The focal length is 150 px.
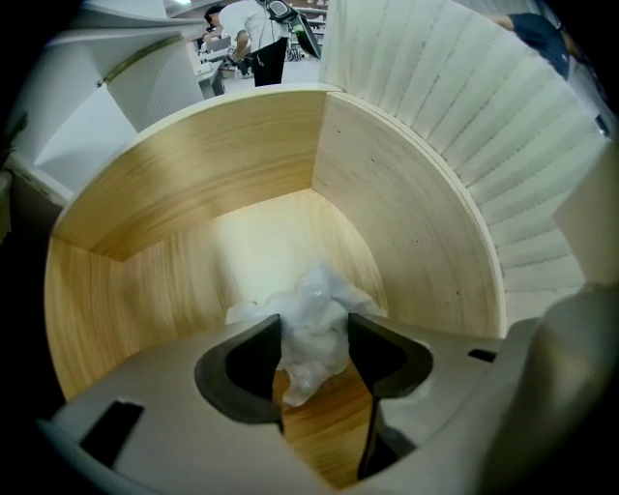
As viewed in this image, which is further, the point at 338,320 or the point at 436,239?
the point at 338,320

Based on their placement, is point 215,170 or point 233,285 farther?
point 233,285

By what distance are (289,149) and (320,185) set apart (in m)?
0.05

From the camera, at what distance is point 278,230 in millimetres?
138

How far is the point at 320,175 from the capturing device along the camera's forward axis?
0.434ft

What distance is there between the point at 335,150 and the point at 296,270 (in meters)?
0.10

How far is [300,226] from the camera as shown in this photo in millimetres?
143

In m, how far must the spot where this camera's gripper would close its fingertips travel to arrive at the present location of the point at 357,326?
0.04

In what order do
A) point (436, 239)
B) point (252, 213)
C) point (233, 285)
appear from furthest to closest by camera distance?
1. point (252, 213)
2. point (233, 285)
3. point (436, 239)

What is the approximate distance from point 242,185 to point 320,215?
0.08m

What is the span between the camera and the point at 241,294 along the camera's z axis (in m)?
0.12

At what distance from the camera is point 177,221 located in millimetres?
109

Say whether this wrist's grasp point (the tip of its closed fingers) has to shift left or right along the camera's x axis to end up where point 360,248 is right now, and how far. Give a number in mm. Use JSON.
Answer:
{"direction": "right", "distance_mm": 41}

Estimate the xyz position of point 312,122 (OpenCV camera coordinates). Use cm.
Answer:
(0.1, -8.4, 8.2)

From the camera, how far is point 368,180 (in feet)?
0.32

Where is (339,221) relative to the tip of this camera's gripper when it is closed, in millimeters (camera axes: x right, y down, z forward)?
(21, -77, 39)

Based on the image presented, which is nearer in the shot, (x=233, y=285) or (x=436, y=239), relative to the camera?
(x=436, y=239)

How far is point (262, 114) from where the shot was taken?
6.6 centimetres

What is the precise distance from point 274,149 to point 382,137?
0.240ft

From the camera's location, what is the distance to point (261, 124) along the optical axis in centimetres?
7.1

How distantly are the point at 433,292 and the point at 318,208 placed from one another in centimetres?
12.7

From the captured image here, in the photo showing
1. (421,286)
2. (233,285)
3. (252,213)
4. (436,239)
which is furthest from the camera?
(252,213)

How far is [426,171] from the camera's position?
0.06 meters

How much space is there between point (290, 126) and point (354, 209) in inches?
3.44

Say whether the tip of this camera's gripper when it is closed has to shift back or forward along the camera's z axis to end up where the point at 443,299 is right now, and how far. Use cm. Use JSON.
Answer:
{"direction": "back", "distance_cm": 3.6}

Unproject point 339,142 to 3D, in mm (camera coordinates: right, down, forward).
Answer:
(20, -73, 91)

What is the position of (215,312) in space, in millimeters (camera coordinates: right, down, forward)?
(-87, 61, 109)
